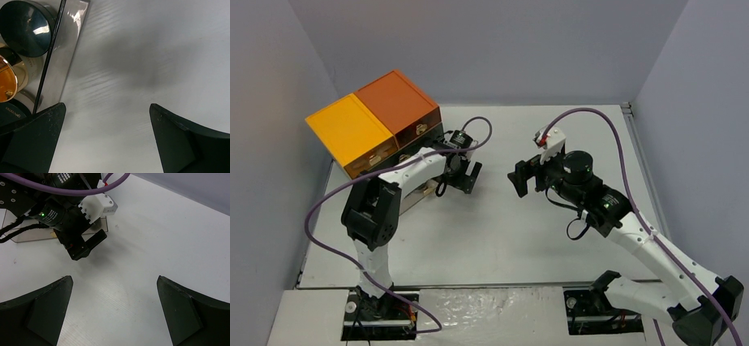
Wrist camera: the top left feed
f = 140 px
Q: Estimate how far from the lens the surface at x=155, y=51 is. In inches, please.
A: ~6.2 in
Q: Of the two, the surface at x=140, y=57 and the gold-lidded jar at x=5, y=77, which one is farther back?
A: the surface at x=140, y=57
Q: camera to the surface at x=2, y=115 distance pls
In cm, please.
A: ~17.0 cm
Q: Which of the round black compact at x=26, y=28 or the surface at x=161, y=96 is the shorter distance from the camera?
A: the round black compact at x=26, y=28
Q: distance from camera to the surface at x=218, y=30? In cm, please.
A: ~14.5 cm
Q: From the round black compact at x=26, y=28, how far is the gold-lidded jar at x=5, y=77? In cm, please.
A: ~4.6 cm
